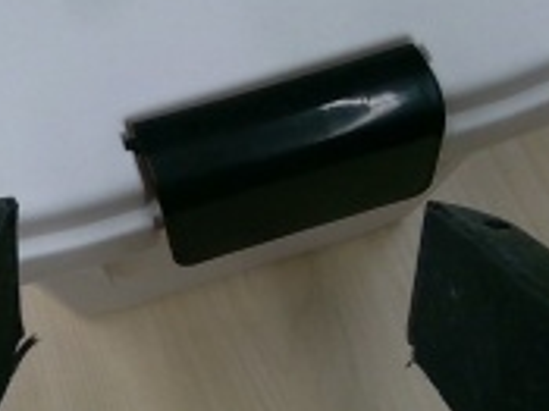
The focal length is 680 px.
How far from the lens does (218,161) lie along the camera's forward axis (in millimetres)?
149

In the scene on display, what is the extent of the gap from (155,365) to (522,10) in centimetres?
18.6

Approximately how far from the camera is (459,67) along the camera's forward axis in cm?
16.3

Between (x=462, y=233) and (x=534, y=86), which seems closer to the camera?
(x=462, y=233)

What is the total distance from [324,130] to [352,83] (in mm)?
13

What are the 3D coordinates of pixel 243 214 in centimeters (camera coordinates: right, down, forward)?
(-0.8, 0.2, 15.8)

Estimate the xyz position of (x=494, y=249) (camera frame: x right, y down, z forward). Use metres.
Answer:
(0.026, 0.005, 0.089)

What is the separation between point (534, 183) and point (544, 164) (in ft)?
0.034

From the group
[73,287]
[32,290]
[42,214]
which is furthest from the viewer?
[32,290]

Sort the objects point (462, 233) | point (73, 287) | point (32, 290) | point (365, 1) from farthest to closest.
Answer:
1. point (32, 290)
2. point (73, 287)
3. point (365, 1)
4. point (462, 233)

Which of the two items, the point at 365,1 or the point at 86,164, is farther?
the point at 365,1

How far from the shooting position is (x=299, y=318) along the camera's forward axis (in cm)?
28.9

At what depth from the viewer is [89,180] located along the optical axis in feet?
0.473

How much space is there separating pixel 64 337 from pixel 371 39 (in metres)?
0.182

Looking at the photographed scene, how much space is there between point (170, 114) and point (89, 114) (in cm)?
1.8

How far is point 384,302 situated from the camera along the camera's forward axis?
0.968ft

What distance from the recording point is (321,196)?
0.534ft

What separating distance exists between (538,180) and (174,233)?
0.705 ft

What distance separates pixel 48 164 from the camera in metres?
0.144

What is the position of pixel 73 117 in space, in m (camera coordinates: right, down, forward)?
(-0.045, -0.020, 0.148)

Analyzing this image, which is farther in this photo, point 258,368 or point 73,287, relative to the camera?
point 258,368

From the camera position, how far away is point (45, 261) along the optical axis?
0.150 meters

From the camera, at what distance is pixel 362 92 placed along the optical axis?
156 mm
